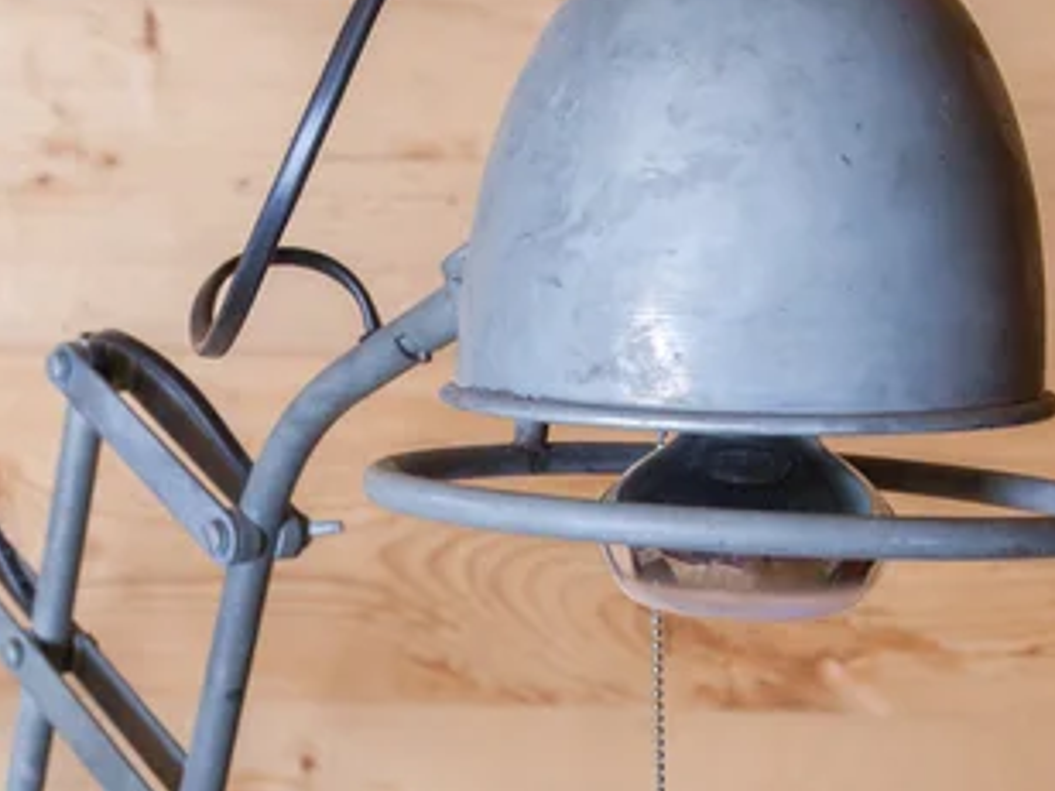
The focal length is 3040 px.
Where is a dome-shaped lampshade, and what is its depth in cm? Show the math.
Pixel: (755, 193)
Edge pixels: (467, 261), (1015, 131)
Size in the image = sqrt((1015 - 467)**2 + (261 - 131)**2) = 563 px
True size ~ 16.7 cm
Depth = focal length * true size / size in the image = 3040 * 16.7 / 563 = 90.2 cm
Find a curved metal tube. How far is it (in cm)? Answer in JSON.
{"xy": [758, 532], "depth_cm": 83.7}
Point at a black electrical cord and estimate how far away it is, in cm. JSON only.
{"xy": [347, 53], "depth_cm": 106.7}
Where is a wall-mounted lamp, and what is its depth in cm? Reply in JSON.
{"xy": [587, 285], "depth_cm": 90.4}
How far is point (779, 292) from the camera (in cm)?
88.2
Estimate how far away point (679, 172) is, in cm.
89.4
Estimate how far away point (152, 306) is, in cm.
137.9
